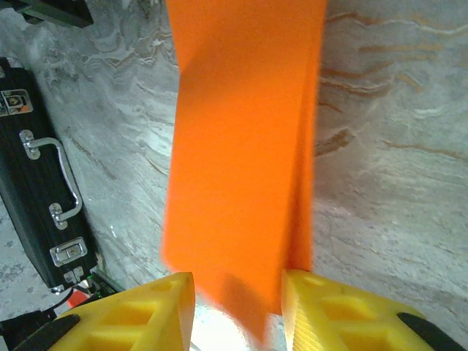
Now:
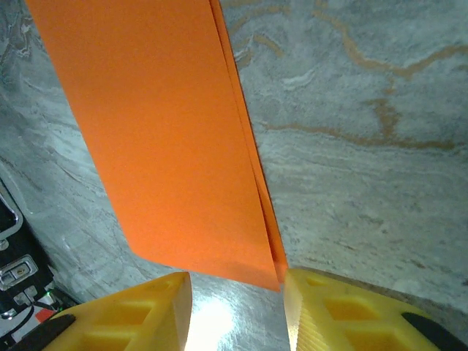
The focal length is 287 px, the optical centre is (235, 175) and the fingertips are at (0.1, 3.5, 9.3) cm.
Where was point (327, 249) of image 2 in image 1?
[424, 251]
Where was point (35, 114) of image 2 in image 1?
[137, 112]
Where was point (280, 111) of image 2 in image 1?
[406, 134]
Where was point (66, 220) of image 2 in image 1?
[134, 208]
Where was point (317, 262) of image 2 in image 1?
[411, 262]
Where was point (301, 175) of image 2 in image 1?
[414, 186]
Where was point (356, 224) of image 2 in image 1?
[460, 231]
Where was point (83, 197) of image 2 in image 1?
[164, 189]
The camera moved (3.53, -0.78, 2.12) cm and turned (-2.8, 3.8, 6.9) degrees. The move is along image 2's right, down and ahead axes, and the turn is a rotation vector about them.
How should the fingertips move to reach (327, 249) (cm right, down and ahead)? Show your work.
Same point in image 1: (424, 251)
Lens distortion: small
Without the rotation = (424, 251) rotated by (2.8, -3.8, -6.9) degrees = (403, 213)
Shift in x = 403 - 327 = 76 px
Pixels from centre = 403 - 235 = 168 px
Depth = (focal length * move right - pixels from centre * move ahead) / shift = (287 * 3.53 - 168 * 2.12) / 76 = (1013.11 - 356.16) / 76 = 656.95 / 76 = 8.6 cm
Right of the camera = (x - centre x) * depth / focal length = (327 - 235) * 8.6 / 287 = 2.8 cm
Down from the camera = (y - centre y) * depth / focal length = (249 - 175) * 8.6 / 287 = 2.2 cm
Offset = (right, down, depth) - fingertips = (2.8, 2.2, 8.6) - (0.1, 3.5, 9.3) = (2.7, -1.3, -0.7) cm
Would closing now pinch that exact spot? maybe
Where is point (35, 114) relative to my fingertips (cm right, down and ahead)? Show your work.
Same point in image 1: (137, 112)
Lens distortion: small
Without the rotation = (137, 112) rotated by (2.8, -3.8, -6.9) degrees = (106, 109)
Shift in x = 106 - 35 = 71 px
Pixels from centre = 106 - 235 = -129 px
Depth = (focal length * move right - pixels from centre * move ahead) / shift = (287 * 3.53 - (-129) * 2.12) / 71 = (1013.11 - (-273.48)) / 71 = 1286.59 / 71 = 18.1 cm
Right of the camera ≈ -12.8 cm
Down from the camera ≈ -3.9 cm
Offset = (right, down, depth) - fingertips = (-12.8, -3.9, 18.1) - (0.1, 3.5, 9.3) = (-12.9, -7.4, 8.8) cm
Would closing now pinch that exact spot? no
